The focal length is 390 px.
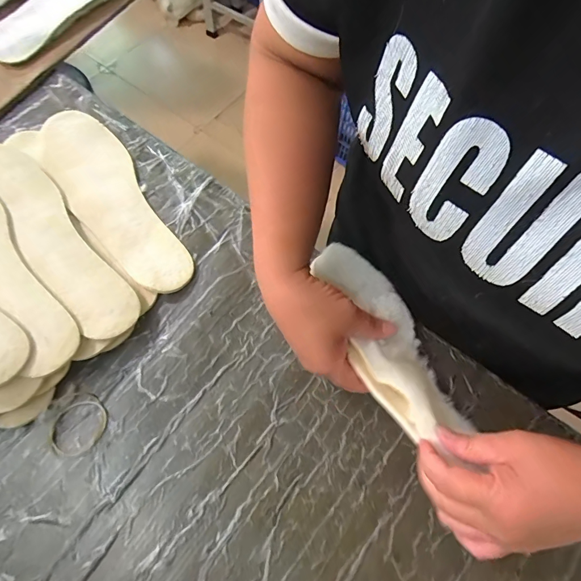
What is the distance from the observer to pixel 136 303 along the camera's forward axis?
392 mm

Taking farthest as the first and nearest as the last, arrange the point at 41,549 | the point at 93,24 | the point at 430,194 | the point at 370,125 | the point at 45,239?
the point at 93,24
the point at 45,239
the point at 41,549
the point at 370,125
the point at 430,194

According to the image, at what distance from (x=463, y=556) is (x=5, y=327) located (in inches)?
17.93

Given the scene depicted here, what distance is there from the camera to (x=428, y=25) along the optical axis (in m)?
0.191

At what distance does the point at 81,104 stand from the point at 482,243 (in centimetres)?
51.4

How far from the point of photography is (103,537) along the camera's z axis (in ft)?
1.096

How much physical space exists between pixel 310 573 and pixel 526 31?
1.317ft

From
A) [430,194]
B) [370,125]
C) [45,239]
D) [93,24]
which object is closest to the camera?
[430,194]

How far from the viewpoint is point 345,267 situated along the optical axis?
392 millimetres

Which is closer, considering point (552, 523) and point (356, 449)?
point (552, 523)

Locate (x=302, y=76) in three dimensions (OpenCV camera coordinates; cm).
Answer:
(0.9, -16.6, 30.0)

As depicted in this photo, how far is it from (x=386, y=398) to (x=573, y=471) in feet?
0.433

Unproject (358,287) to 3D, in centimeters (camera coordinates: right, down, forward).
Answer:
(6.8, -0.3, 38.3)

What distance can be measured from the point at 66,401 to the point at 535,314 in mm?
390

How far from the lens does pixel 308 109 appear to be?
1.006 feet

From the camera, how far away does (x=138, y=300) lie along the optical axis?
1.289ft

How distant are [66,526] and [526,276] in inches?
15.94

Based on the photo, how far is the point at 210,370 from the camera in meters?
0.391

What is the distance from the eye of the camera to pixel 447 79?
0.614ft

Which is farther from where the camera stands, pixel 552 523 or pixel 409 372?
pixel 409 372

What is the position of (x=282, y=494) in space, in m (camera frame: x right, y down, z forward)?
(-0.007, 0.188, 0.356)

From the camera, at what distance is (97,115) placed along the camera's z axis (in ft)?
1.585

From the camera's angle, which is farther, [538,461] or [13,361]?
[13,361]
